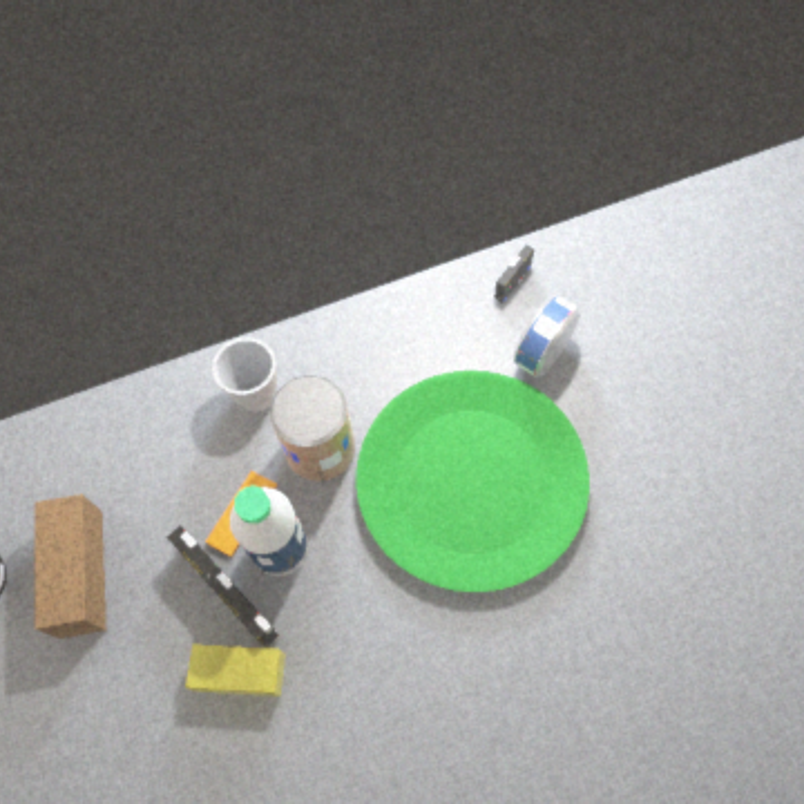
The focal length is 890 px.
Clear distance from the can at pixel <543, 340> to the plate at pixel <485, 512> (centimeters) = 1.1 centimeters
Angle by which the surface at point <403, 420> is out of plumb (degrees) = 68°
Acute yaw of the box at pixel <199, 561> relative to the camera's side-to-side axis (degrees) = 46°
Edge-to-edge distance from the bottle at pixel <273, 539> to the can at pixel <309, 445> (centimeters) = 4.8 centimeters
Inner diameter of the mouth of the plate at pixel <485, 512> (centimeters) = 23.1 centimeters
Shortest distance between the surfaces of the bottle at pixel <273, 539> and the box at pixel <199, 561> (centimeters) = 2.8 centimeters
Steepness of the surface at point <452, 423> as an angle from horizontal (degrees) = 2°
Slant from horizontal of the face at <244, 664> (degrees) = 0°
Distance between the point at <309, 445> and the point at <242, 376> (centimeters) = 17.0 centimeters
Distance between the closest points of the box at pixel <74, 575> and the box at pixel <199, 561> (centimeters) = 7.5 centimeters
